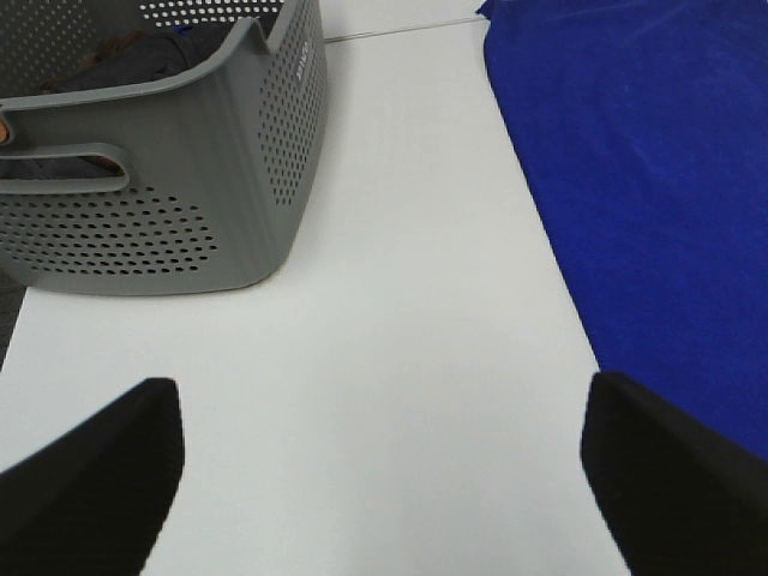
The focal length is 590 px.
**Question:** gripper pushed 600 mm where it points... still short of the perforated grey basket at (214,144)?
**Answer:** no

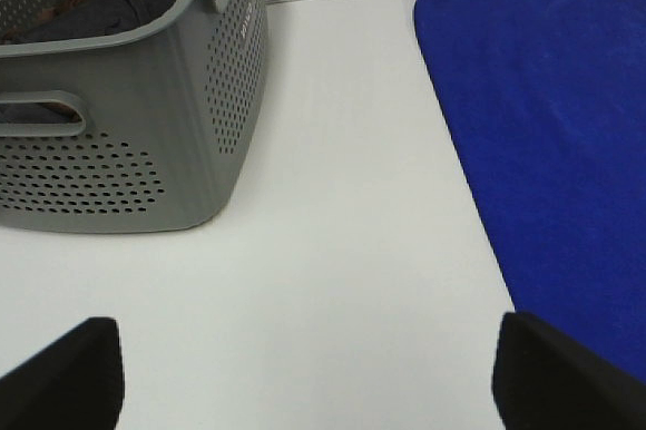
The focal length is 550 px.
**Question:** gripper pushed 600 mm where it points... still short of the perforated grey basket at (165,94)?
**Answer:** no

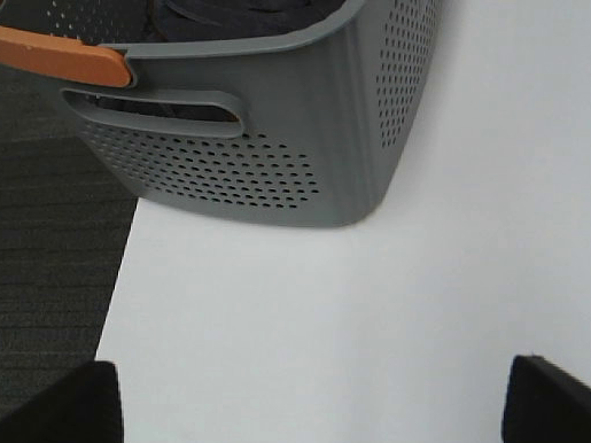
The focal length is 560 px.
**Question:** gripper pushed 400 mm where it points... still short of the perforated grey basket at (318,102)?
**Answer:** no

